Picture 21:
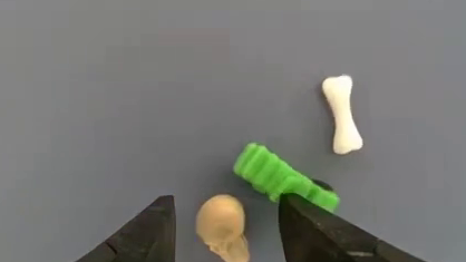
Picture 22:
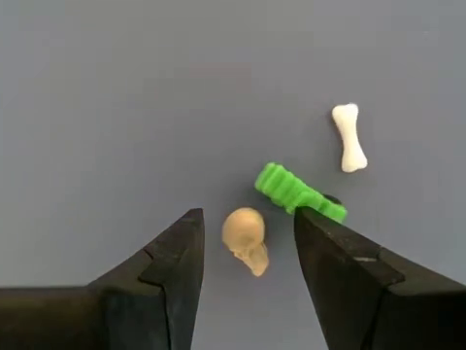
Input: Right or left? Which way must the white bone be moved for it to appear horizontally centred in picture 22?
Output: Left
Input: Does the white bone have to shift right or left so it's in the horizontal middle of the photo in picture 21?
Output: Left
